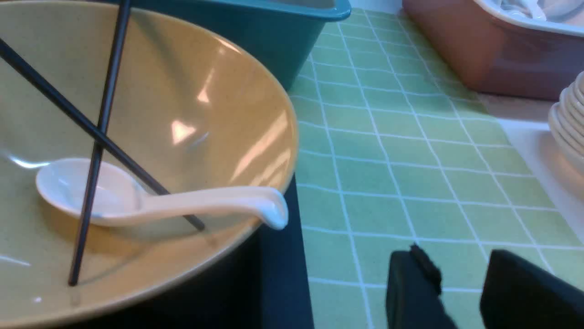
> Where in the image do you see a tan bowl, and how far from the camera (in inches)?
218,114, 10 inches
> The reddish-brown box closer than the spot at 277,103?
no
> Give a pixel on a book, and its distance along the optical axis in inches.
no book in this image
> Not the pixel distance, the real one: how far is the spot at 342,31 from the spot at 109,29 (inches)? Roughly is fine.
13
